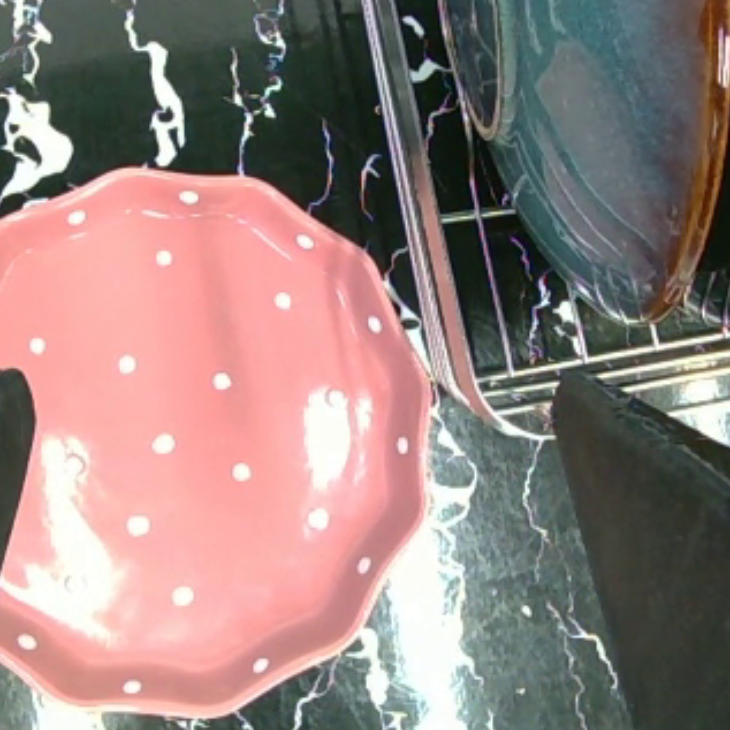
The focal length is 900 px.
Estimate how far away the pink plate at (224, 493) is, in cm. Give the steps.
Actual span: about 19.3 cm
Edges: (72, 194), (276, 683)
Span in the image = sqrt((276 - 72)^2 + (683 - 194)^2) = 530 px
Depth = focal length * actual span / span in the image = 900 * 19.3 / 530 = 32.8 cm
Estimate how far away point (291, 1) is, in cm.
37.8
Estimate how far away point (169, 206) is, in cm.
34.3
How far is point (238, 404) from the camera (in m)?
0.34
